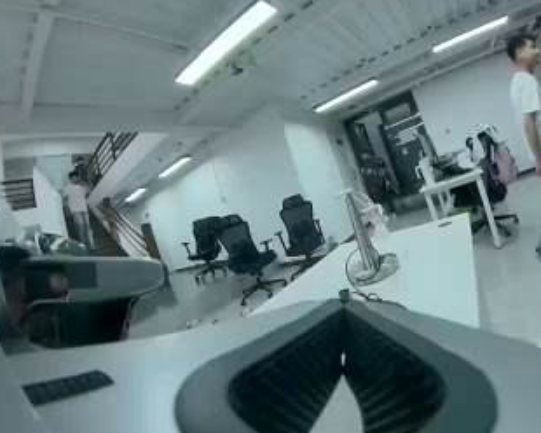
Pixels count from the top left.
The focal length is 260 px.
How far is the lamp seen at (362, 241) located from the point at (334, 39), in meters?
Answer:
I'd say 3.135 meters.
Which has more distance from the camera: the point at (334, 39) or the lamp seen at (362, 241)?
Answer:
The point at (334, 39), I'd say.
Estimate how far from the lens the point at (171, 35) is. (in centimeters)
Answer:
Its depth is about 214.3 centimeters.
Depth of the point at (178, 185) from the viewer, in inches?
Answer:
Around 215.4 inches.
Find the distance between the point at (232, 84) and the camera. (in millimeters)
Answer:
3109 millimeters.
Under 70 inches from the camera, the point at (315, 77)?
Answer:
no
